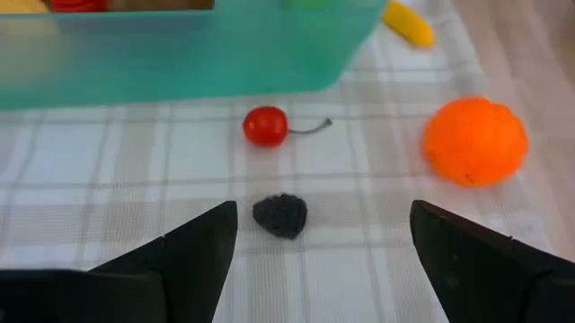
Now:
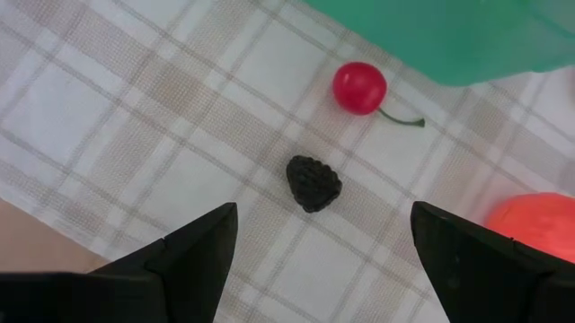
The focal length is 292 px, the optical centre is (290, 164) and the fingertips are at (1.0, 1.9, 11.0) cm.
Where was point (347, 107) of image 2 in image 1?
[267, 144]
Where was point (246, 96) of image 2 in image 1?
[187, 188]
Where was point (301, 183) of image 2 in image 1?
[271, 219]
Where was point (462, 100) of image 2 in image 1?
[343, 90]
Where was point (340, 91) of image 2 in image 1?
[253, 137]
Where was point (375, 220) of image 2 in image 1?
[350, 211]
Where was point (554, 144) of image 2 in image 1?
[421, 78]
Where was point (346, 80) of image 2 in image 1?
[252, 127]
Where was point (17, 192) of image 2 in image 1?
out of view
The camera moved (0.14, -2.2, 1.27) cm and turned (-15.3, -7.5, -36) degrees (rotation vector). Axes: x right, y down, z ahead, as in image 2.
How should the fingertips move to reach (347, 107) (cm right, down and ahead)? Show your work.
Same point in image 1: (267, 144)
Lens distortion: small
Corrected for the turn = (267, 144) rotated by (15.3, 7.5, 36) degrees = (345, 69)
Parallax in y = 69 − 107 = -38 px
Pixels from centre = 69 − 164 = -95 px
Depth = (focal length × move down − pixels from centre × move ahead) / parallax = (292 × (-2.2) − (-95) × 1.27) / (-38) = (-642.4 − (-120.65)) / (-38) = -521.75 / (-38) = 13.7 cm
Right of the camera = (x − centre x) × depth / focal length = (347 − 290) × 13.7 / 292 = 2.7 cm
Down from the camera = (y − centre y) × depth / focal length = (107 − 164) × 13.7 / 292 = -2.7 cm
Offset = (right, down, depth) − fingertips = (2.7, -2.7, 13.7) − (1.0, 1.9, 11.0) = (1.7, -4.6, 2.7) cm
Between the fingers? no
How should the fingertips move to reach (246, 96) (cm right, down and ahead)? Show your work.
Same point in image 1: (187, 188)
Lens distortion: small
Corrected for the turn = (187, 188) rotated by (15.3, 7.5, 36) degrees = (252, 60)
Parallax in y = 60 − 96 = -36 px
Pixels from centre = 60 − 164 = -104 px
Depth = (focal length × move down − pixels from centre × move ahead) / parallax = (292 × (-2.2) − (-104) × 1.27) / (-36) = (-642.4 − (-132.08)) / (-36) = -510.32 / (-36) = 14.2 cm
Right of the camera = (x − centre x) × depth / focal length = (246 − 290) × 14.2 / 292 = -2.1 cm
Down from the camera = (y − centre y) × depth / focal length = (96 − 164) × 14.2 / 292 = -3.3 cm
Offset = (right, down, depth) − fingertips = (-2.1, -3.3, 14.2) − (1.0, 1.9, 11.0) = (-3.1, -5.2, 3.2) cm
Between the fingers? no
